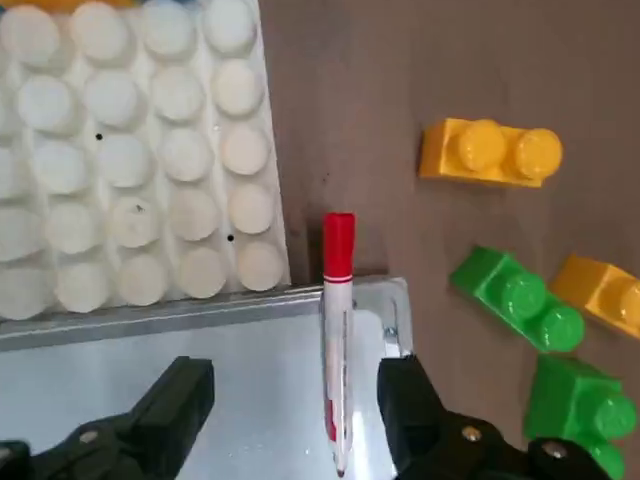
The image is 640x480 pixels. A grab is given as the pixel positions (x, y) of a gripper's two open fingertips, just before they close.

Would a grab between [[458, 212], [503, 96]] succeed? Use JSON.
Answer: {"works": true}

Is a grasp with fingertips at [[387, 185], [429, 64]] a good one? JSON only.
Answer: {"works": false, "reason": "misses"}

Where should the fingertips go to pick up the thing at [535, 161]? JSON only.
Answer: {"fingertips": [[475, 200], [489, 109]]}

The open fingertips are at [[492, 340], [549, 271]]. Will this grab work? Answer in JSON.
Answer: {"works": true}

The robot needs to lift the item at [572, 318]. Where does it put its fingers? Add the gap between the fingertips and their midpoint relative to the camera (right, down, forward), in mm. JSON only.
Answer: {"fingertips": [[484, 329], [540, 266]], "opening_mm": 53, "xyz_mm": [118, 34, 240]}

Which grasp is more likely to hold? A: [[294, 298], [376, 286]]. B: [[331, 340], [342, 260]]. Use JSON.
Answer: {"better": "A", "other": "too_narrow"}

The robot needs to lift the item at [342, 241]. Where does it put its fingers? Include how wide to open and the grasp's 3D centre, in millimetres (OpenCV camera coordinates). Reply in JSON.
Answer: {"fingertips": [[287, 313], [385, 315]], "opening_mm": 56, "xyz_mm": [8, 40, 220]}

